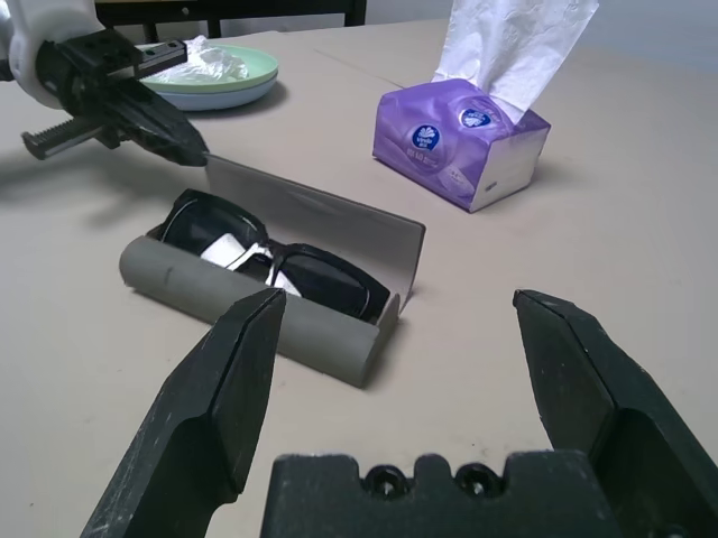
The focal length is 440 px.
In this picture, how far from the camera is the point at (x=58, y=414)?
19.5cm

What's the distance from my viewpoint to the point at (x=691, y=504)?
6.5cm

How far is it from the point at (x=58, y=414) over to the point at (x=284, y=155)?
29.0cm

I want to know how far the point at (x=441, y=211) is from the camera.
36.6cm

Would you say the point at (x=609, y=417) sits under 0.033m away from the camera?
Nope

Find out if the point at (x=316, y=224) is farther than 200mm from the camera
Yep

